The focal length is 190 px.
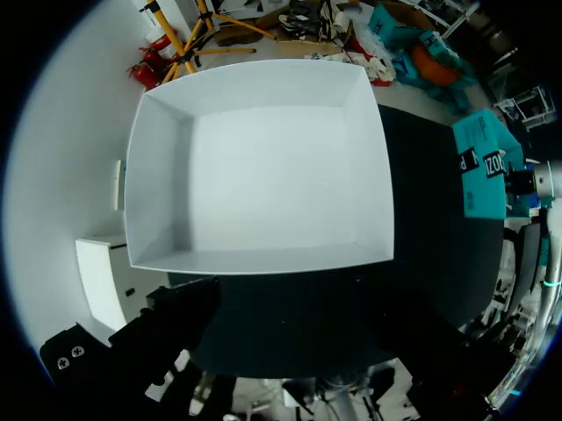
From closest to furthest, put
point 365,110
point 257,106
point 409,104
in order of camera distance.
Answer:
1. point 365,110
2. point 257,106
3. point 409,104

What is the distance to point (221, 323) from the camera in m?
0.346

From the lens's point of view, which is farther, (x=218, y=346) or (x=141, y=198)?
(x=218, y=346)

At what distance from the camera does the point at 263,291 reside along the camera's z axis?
1.133 feet

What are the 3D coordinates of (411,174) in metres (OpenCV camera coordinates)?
(0.286, -0.094, 0.346)

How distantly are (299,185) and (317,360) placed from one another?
414 millimetres

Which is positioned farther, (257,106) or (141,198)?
(257,106)

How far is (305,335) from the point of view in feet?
1.140

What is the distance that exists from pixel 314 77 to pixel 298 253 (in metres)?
0.298

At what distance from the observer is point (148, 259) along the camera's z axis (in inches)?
9.73

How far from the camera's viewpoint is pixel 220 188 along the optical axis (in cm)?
34.2

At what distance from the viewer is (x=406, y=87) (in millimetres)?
1113

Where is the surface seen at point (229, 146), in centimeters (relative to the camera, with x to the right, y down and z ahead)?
(-11.2, -13.8, 34.1)

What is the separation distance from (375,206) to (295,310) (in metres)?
0.255

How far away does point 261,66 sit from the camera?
0.211m

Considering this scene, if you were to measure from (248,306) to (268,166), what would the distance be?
285 mm

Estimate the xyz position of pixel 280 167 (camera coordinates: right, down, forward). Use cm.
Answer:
(-1.0, -8.9, 34.2)

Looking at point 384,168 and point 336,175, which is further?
point 336,175

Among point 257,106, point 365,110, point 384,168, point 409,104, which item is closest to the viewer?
point 384,168

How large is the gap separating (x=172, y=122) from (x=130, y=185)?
189 mm

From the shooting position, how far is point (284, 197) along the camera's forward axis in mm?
343

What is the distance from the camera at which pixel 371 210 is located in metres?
0.263

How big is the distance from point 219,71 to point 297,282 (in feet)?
1.312
